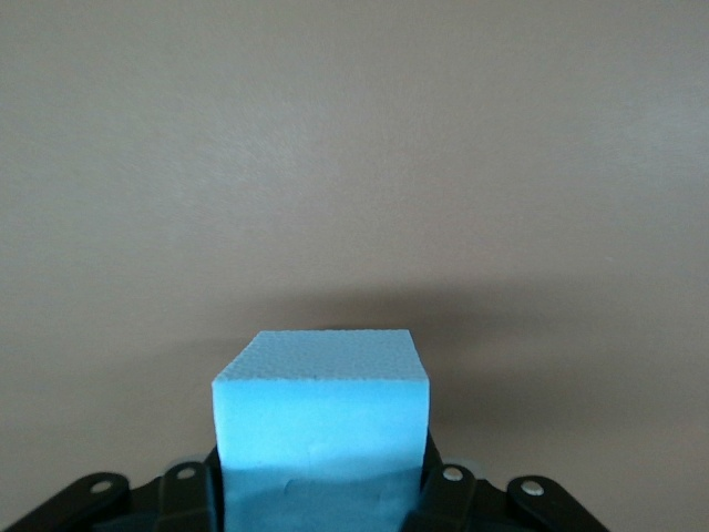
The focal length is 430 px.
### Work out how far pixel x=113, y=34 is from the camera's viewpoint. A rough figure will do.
8 inches

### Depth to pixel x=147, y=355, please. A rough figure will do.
9 inches

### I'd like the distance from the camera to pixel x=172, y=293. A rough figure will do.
9 inches

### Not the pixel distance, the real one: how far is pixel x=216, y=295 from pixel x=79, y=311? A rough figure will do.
3 inches

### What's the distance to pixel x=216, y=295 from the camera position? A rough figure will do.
9 inches

